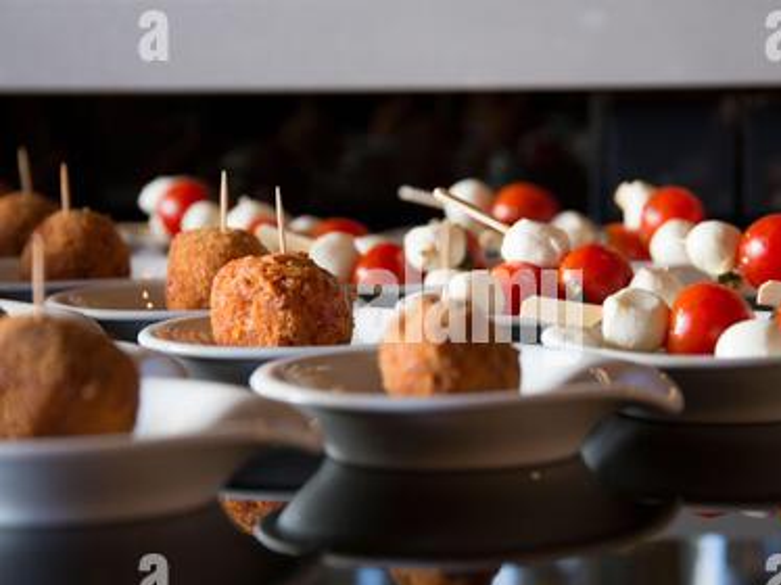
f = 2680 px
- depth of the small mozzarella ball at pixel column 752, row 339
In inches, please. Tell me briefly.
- About 27.7 inches from the camera.
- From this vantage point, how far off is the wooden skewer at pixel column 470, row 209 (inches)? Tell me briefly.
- Its depth is about 32.7 inches.
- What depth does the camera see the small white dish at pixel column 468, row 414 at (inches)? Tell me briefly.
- Around 25.0 inches.
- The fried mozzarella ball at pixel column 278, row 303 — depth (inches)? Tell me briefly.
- Approximately 28.8 inches.
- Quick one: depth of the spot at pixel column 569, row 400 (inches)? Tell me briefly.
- The camera is 25.0 inches from the spot at pixel column 569, row 400.
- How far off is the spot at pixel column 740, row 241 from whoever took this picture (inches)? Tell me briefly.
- Roughly 34.8 inches from the viewpoint.
